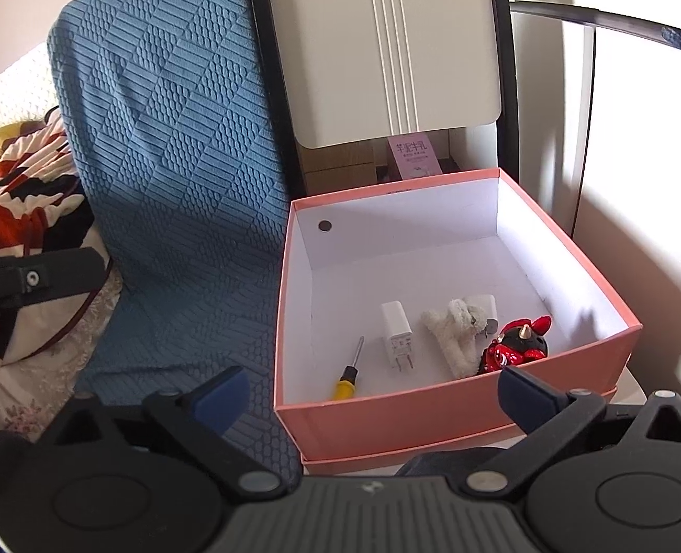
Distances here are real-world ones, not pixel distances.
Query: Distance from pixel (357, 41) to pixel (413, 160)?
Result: around 39.1 inches
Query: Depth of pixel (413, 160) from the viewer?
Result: around 54.9 inches
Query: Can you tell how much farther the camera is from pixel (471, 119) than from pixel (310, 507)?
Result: around 17.6 inches
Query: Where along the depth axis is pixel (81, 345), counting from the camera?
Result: around 20.3 inches
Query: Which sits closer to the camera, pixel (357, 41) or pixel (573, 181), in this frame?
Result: pixel (357, 41)
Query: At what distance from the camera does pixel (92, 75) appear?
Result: around 17.7 inches
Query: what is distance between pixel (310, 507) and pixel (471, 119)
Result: around 21.7 inches
